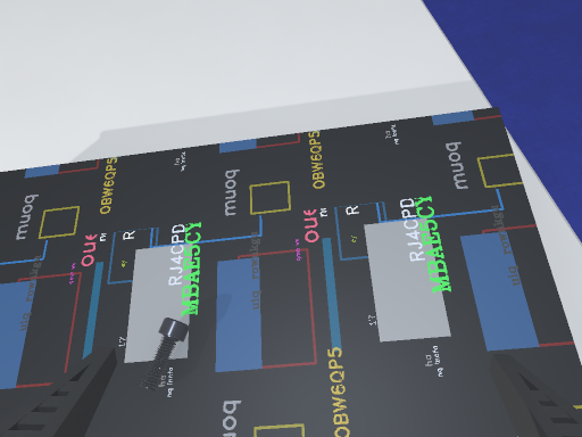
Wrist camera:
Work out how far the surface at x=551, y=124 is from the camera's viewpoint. 125.0 centimeters.
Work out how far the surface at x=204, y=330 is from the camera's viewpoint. 16.2 centimeters.
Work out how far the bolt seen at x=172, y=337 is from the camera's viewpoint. 15.5 centimeters.
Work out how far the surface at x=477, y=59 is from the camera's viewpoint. 138.0 centimeters.
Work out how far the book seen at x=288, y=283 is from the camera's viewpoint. 16.5 centimeters.
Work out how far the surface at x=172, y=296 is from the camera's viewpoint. 16.9 centimeters.
